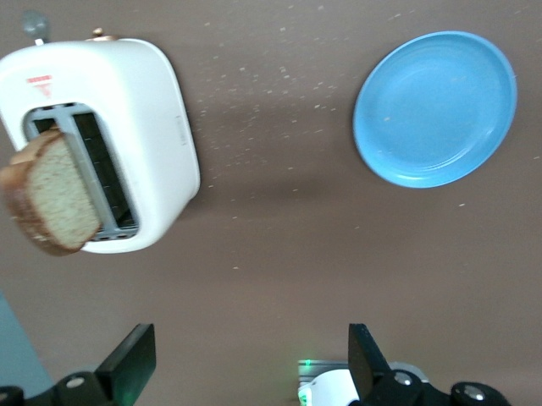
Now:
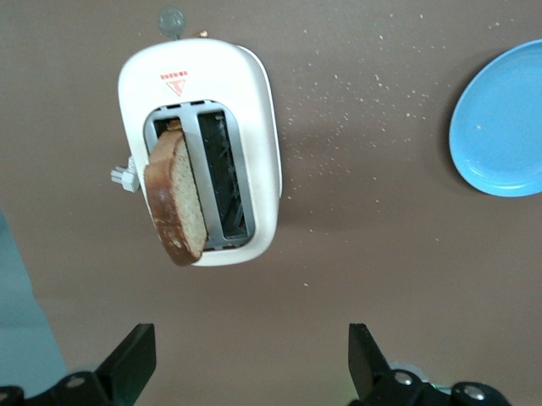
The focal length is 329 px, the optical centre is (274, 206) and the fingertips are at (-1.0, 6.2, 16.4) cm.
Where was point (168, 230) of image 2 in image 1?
[29, 226]
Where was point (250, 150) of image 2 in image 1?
[124, 150]
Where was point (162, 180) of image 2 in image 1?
[14, 182]
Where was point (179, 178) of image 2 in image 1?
[45, 178]
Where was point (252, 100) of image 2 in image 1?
[120, 102]
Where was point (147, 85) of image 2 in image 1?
[15, 88]
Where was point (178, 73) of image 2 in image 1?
[44, 76]
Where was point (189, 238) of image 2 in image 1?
[58, 231]
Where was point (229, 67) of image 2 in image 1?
[95, 70]
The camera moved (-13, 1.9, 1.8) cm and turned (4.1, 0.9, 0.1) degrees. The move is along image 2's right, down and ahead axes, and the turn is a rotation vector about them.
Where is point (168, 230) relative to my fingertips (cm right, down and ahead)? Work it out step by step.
Match in image 1: (29, 226)
Lens distortion: small
With the camera's turn undone = (29, 226) rotated by (-4.1, -0.9, -0.1) degrees = (19, 251)
Disparity in x = 19 − 168 = -149 px
Pixels from centre = 19 − 274 = -255 px
Depth = (focal length × move right − pixels from centre × move ahead) / disparity = (329 × (-13) − (-255) × 1.8) / (-149) = (-4277 − (-459)) / (-149) = -3818 / (-149) = 25.6 cm
Right of the camera = (x − centre x) × depth / focal length = (168 − 274) × 25.6 / 329 = -8.2 cm
Down from the camera = (y − centre y) × depth / focal length = (230 − 206) × 25.6 / 329 = 1.9 cm
From the fingertips = (right, down, depth) − fingertips = (-8.2, 1.9, 25.6) − (-1.0, 6.2, 16.4) = (-7.2, -4.3, 9.2) cm
Between the fingers? no
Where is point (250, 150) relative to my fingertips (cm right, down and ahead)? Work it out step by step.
Match in image 1: (124, 150)
Lens distortion: small
With the camera's turn undone = (124, 150) rotated by (-4.1, -0.9, -0.1) degrees = (119, 174)
Disparity in x = 119 − 250 = -131 px
Pixels from centre = 119 − 274 = -155 px
Depth = (focal length × move right − pixels from centre × move ahead) / disparity = (329 × (-13) − (-155) × 1.8) / (-131) = (-4277 − (-279)) / (-131) = -3998 / (-131) = 30.5 cm
Right of the camera = (x − centre x) × depth / focal length = (250 − 274) × 30.5 / 329 = -2.2 cm
Down from the camera = (y − centre y) × depth / focal length = (150 − 206) × 30.5 / 329 = -5.2 cm
From the fingertips = (right, down, depth) − fingertips = (-2.2, -5.2, 30.5) − (-1.0, 6.2, 16.4) = (-1.2, -11.4, 14.1) cm
Between the fingers? no
